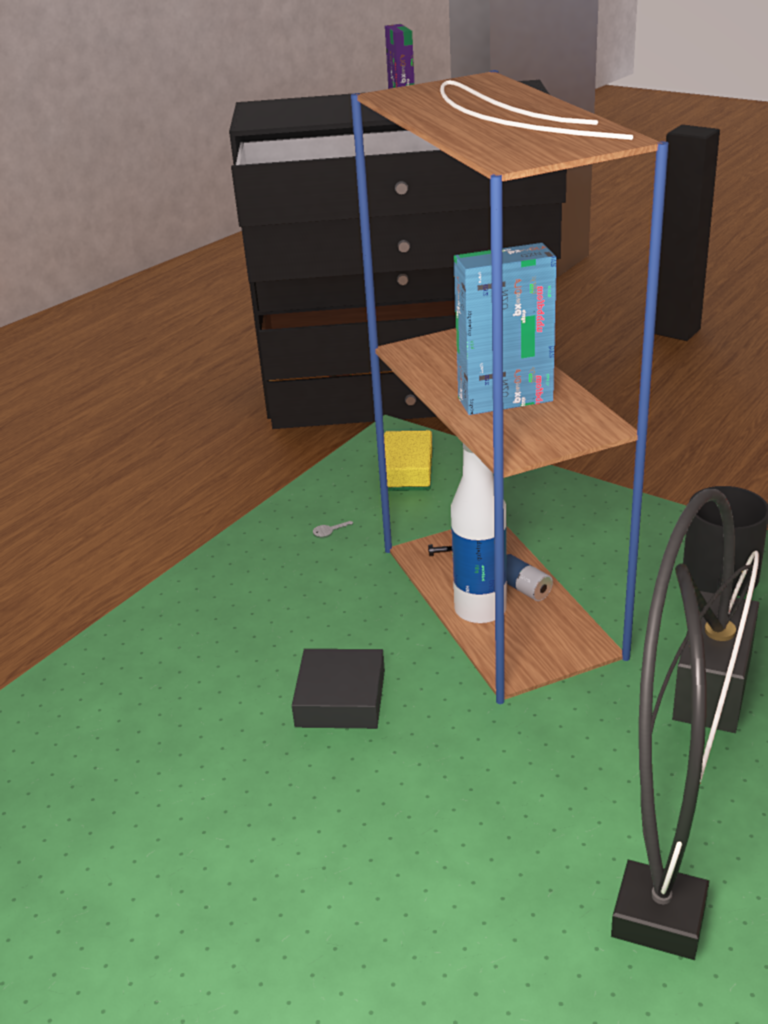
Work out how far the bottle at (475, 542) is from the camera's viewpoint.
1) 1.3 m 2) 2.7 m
1) 1.3 m
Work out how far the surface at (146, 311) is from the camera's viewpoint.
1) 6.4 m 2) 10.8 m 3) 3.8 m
3) 3.8 m
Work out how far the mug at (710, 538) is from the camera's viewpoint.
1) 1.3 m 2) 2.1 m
1) 1.3 m
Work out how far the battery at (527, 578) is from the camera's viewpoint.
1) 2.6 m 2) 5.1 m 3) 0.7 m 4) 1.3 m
4) 1.3 m
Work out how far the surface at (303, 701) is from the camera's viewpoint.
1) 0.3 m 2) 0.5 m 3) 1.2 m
3) 1.2 m
